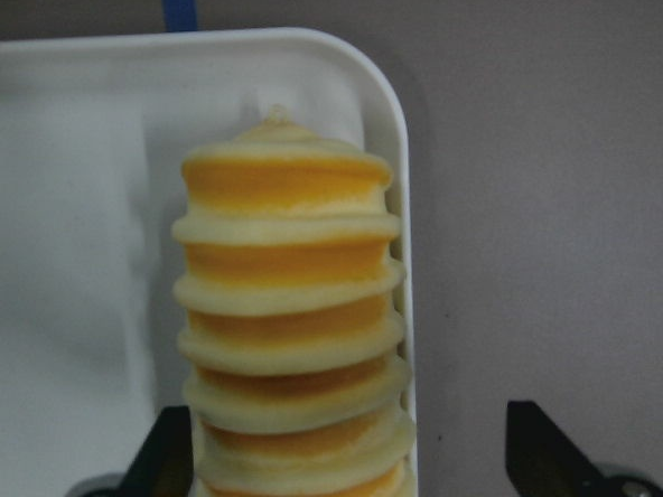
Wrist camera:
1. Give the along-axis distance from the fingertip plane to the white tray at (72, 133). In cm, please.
around 0.9cm
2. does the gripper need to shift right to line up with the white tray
no
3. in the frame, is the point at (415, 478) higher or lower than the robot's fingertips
lower
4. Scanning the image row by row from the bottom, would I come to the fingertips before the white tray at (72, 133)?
yes
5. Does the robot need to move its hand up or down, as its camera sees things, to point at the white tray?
up
